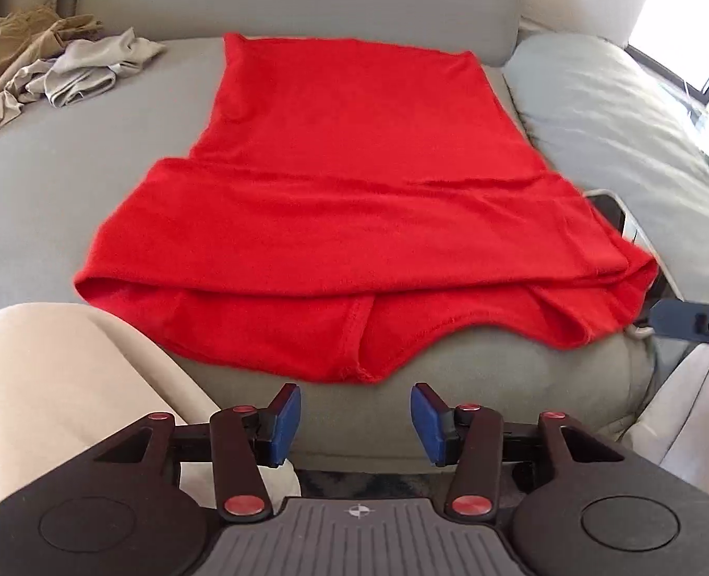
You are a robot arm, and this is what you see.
farther object (the pale tray seen at (636,233) | the red garment seen at (357,225)) ... The pale tray
depth reading for the surface at (328,122) ... 371 mm
distant one of the surface at (387,381), the sofa seat seen at (44,183) ... The sofa seat seen at (44,183)
